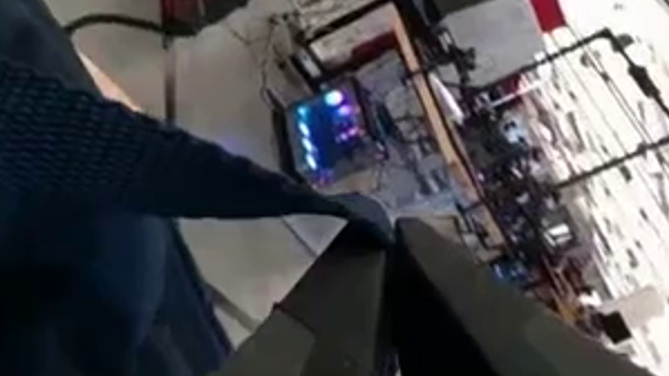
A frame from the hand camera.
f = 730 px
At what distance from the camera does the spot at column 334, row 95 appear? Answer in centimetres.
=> I'd say 392.1 centimetres.
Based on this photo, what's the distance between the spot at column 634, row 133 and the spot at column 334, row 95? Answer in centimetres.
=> Estimated: 164.3 centimetres.
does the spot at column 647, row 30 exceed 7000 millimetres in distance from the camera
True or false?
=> false
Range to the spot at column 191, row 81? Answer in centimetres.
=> That's 311.1 centimetres.
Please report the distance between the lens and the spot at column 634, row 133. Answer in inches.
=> 156.5 inches or so.
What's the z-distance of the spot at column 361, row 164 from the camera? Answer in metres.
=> The depth is 3.815 metres.
